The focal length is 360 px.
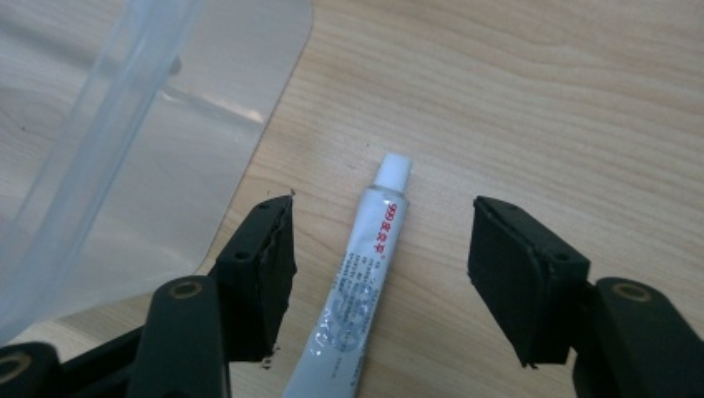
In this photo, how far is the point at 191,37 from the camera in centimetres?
18.9

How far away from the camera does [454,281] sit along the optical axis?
0.17 m

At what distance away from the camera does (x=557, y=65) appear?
0.587 feet

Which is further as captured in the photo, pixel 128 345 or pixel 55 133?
pixel 55 133

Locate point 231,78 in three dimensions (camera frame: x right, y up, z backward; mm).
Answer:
(-62, 62, -187)

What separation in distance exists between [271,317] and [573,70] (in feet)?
0.61

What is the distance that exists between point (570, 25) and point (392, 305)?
16.6 cm

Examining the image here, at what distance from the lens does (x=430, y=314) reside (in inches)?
6.65

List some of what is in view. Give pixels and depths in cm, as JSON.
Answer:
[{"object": "tube", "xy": [357, 305], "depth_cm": 15.6}]

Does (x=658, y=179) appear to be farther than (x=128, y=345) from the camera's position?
Yes

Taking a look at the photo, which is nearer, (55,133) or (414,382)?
(414,382)

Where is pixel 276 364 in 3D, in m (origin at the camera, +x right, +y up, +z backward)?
(-0.036, -0.079, -0.171)

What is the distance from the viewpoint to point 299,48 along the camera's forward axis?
187mm

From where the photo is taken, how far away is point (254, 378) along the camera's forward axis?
17.1cm

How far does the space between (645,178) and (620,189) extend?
1.3 cm

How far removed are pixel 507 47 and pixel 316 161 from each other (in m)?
0.11

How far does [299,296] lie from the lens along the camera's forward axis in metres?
0.17

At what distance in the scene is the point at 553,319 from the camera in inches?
2.82
